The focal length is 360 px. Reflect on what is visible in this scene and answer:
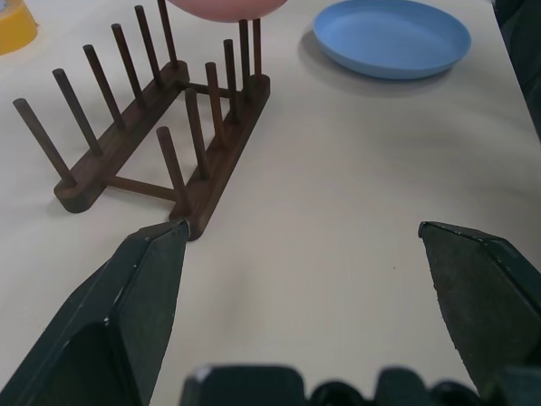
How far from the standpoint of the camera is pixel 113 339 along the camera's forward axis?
61 mm

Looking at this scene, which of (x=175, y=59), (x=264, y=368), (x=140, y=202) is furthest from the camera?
(x=175, y=59)

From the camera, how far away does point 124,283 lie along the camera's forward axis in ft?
0.216

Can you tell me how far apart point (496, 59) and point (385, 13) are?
147mm

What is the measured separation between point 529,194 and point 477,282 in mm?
264

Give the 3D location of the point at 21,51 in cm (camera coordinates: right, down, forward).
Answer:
(-29.5, -18.0, 42.3)

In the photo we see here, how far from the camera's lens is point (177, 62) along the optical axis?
0.360 metres

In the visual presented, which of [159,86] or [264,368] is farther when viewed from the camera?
[159,86]

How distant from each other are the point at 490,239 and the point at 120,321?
0.249 feet

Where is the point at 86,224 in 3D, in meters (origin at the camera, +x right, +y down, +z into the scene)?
(-0.136, 0.016, 0.264)

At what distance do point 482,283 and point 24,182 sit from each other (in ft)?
1.071

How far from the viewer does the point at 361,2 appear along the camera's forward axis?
1.490 feet

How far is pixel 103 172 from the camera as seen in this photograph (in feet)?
0.915

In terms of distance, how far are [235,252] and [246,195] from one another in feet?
0.171

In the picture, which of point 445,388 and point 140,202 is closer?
point 445,388

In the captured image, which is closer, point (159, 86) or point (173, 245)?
point (173, 245)

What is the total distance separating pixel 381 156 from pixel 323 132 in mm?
57

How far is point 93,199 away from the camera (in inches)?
10.72

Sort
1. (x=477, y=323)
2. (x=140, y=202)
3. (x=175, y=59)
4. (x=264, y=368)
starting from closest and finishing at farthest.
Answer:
(x=264, y=368) < (x=477, y=323) < (x=140, y=202) < (x=175, y=59)

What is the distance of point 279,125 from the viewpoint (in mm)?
334

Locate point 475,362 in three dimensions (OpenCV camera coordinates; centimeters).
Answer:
(4.5, 3.5, 7.6)

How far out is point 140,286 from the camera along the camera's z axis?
69 millimetres

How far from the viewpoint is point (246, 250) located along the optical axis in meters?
0.249
